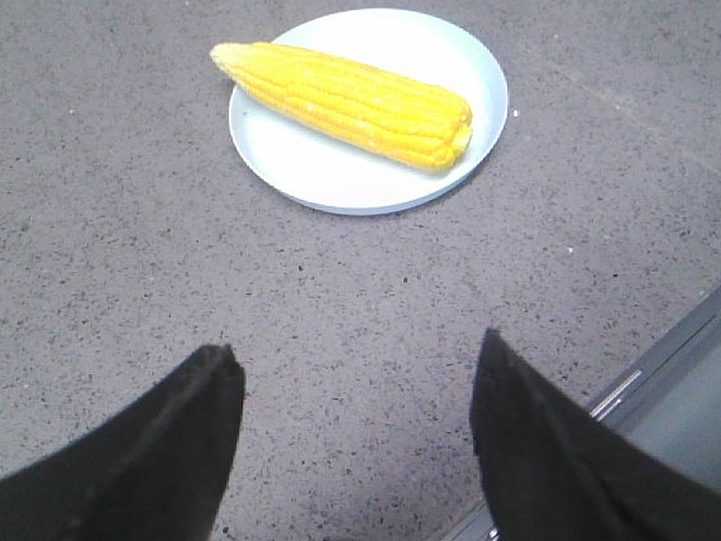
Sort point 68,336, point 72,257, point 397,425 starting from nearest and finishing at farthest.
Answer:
point 397,425, point 68,336, point 72,257

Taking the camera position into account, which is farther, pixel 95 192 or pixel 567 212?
pixel 95 192

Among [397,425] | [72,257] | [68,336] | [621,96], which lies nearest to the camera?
[397,425]

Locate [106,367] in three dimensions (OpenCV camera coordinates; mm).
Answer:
(-137, 52, 340)

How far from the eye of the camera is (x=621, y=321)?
1.085ft

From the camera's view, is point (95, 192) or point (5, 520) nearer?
point (5, 520)

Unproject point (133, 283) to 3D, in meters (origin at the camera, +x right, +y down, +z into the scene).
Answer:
(-0.134, 0.008, 0.367)

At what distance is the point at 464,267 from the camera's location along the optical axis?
355 mm

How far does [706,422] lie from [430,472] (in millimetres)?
133

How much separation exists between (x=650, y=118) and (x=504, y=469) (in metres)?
0.364

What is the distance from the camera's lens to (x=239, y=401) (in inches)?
4.71

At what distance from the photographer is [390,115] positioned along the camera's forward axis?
0.363m

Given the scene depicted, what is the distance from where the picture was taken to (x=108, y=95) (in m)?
0.458

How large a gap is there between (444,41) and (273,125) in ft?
0.451

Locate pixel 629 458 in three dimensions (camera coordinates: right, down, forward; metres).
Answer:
(0.034, 0.024, 0.081)

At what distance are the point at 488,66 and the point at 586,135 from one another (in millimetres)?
80

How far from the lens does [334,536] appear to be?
0.940 feet

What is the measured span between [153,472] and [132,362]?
0.905 feet

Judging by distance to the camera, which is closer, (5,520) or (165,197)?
(5,520)

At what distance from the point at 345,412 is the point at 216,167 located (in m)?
0.191

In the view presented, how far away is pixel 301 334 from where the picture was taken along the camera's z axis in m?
0.341

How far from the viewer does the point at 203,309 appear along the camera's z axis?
1.161ft

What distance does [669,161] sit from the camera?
384mm
